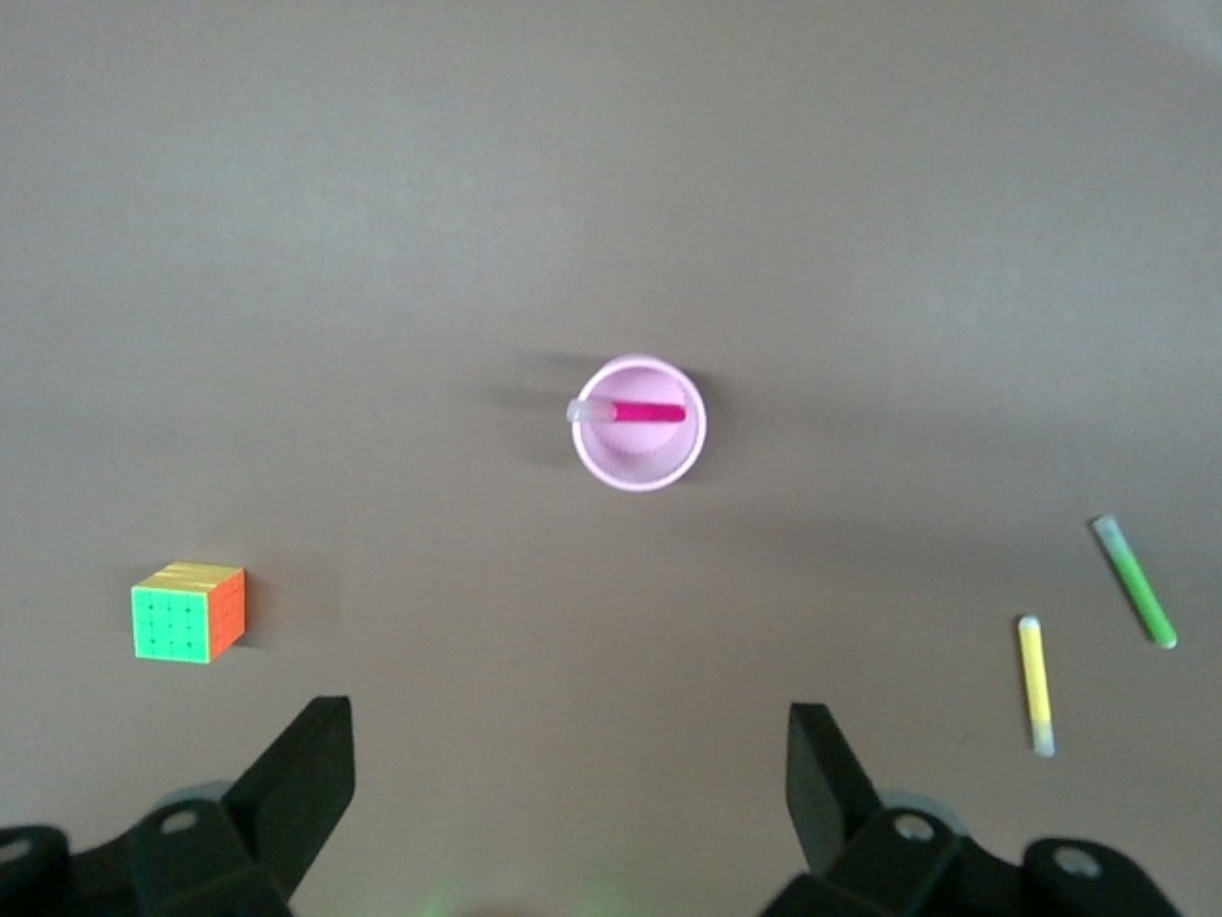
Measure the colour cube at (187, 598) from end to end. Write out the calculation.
Physical span ≈ 8.2 cm
Edge pixels: (186, 661), (189, 562)
Apparent span = √((189 - 186)² + (661 - 562)²) = 99 px
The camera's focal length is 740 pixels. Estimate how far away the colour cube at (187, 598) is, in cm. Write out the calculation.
Depth = focal length · physical span / apparent span = 740 · 8.2 / 99 = 61.3 cm
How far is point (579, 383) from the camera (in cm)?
59.2
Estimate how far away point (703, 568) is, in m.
0.624
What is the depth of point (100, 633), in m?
0.639
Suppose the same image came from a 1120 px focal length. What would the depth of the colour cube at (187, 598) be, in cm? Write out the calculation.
Depth = focal length · physical span / apparent span = 1120 · 8.2 / 99 = 92.8 cm
